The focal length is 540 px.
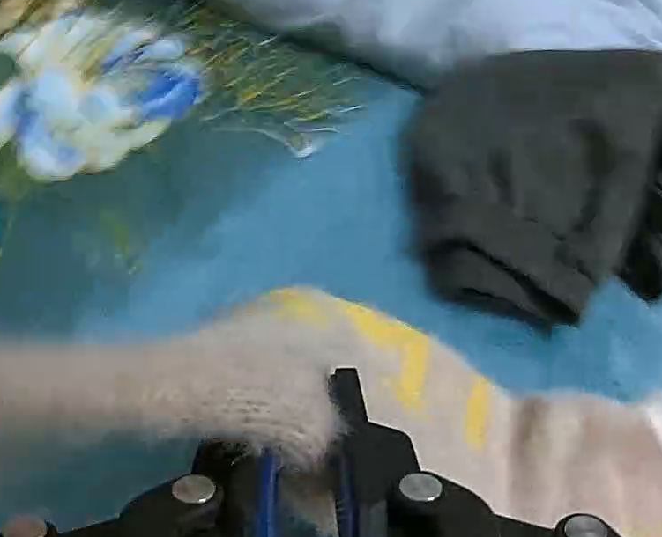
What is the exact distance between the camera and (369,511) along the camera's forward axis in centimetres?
7.8

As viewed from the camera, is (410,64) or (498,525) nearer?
(498,525)

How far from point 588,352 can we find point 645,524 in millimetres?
123

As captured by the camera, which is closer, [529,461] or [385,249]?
[529,461]

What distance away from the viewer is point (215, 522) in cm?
7.6

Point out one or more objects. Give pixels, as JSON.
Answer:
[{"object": "fuzzy beige sleeve", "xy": [17, 398]}]

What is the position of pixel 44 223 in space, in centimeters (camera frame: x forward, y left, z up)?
(27.0, 15.9, 2.4)

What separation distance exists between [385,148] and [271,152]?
0.086 metres

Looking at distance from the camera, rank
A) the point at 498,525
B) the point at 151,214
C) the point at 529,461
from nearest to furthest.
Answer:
1. the point at 498,525
2. the point at 529,461
3. the point at 151,214

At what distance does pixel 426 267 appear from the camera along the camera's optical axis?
1.075 ft

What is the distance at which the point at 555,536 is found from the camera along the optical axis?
69 millimetres

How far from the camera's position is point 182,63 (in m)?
0.379

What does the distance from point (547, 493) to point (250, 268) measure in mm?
196

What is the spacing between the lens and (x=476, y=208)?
32.5 centimetres

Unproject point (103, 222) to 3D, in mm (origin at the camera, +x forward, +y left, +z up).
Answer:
(283, 127, 25)

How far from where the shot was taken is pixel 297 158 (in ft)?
1.156

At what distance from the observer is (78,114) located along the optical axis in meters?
0.323
